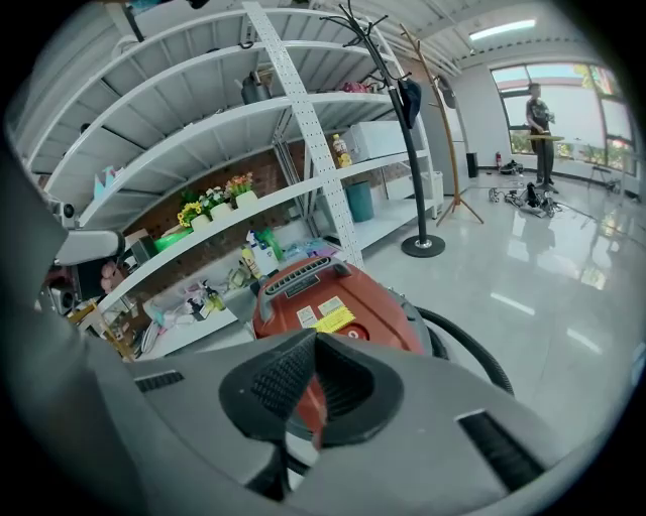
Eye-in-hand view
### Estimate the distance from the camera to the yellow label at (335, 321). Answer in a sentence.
The depth is 6.7 inches.

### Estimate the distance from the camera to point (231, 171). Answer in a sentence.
The depth is 39.8 inches.

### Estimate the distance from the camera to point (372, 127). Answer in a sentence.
The depth is 30.6 inches.

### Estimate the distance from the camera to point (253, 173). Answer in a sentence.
The depth is 43.0 inches.

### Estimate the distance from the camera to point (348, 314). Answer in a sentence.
The depth is 6.8 inches.

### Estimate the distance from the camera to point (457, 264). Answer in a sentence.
The depth is 26.3 inches.

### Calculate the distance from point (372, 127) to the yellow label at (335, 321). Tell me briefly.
44.8 inches

